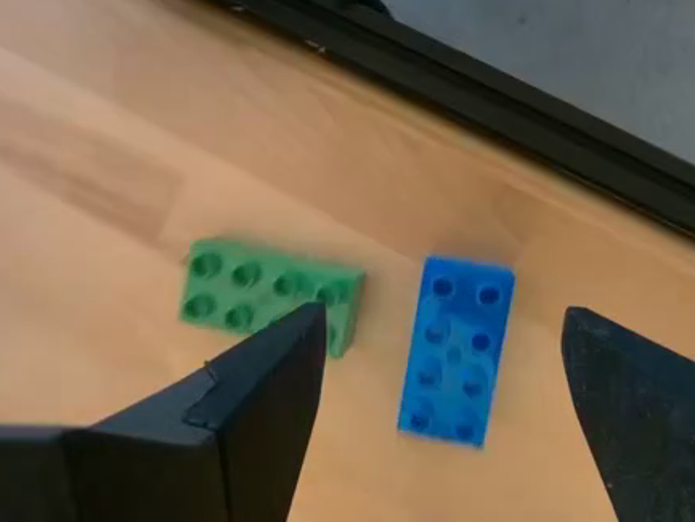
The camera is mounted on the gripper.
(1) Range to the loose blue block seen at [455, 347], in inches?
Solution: The depth is 7.8 in.
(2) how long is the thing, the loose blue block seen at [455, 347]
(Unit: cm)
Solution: It comes to about 6.9 cm.
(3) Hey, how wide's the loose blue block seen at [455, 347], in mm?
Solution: About 33 mm.
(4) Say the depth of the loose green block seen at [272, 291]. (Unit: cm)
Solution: The depth is 21.4 cm.
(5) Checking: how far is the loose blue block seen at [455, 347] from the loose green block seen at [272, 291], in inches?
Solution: Straight line: 3.1 in.
